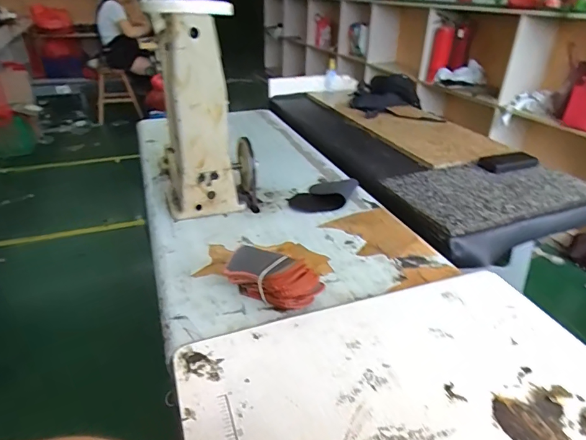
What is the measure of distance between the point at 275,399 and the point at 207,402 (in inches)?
3.17

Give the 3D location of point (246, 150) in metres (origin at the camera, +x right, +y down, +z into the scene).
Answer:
(-0.105, -0.158, 0.917)

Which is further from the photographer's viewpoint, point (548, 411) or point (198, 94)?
point (198, 94)

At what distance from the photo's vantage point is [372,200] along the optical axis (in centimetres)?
98.7

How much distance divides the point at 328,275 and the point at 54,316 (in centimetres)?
163.3

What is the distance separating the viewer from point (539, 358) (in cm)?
53.9

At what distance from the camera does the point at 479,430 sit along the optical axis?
45.2 cm

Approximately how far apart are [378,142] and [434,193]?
0.41 m

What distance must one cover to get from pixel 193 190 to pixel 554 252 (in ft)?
6.88

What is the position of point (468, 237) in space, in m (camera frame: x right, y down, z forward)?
(0.370, 0.037, 0.853)

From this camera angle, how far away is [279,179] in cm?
105.7

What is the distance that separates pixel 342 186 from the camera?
40.22 inches

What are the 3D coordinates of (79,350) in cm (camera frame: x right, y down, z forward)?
(-93.7, 57.2, 177.7)

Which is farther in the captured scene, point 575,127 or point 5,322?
point 575,127

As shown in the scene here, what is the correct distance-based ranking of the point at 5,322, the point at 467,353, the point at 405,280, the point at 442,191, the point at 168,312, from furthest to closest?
the point at 5,322, the point at 442,191, the point at 405,280, the point at 168,312, the point at 467,353

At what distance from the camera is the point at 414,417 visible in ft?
1.51

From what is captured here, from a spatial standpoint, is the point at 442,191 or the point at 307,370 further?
the point at 442,191

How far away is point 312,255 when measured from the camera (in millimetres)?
781

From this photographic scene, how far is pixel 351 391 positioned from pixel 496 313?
273 millimetres

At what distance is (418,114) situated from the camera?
161.2 cm

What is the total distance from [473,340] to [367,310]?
15.1 centimetres

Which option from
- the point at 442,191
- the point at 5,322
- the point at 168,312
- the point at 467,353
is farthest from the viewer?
the point at 5,322

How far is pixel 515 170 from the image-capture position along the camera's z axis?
1.12 metres
